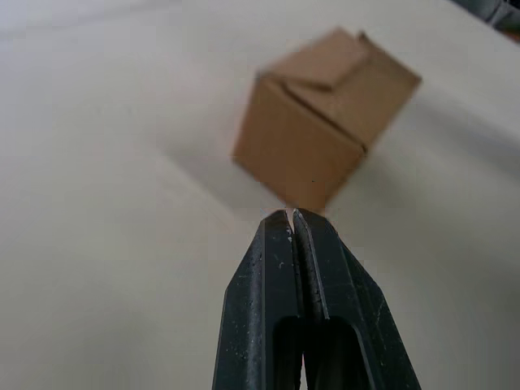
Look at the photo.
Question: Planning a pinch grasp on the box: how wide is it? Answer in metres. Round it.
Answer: Roughly 0.06 m

